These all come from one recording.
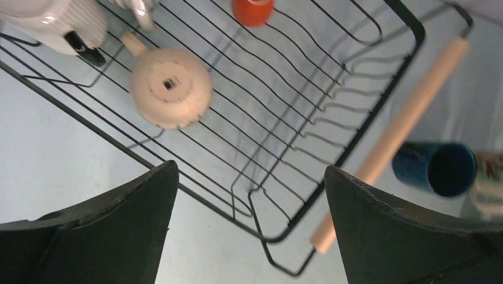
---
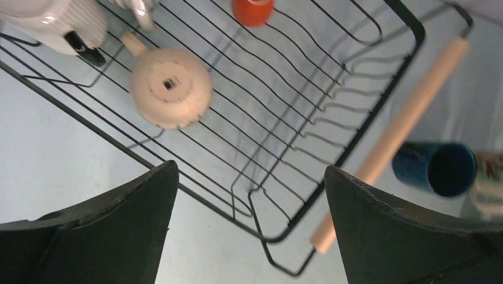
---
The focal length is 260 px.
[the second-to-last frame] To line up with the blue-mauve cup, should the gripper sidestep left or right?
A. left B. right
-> B
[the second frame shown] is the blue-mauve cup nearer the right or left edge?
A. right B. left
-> A
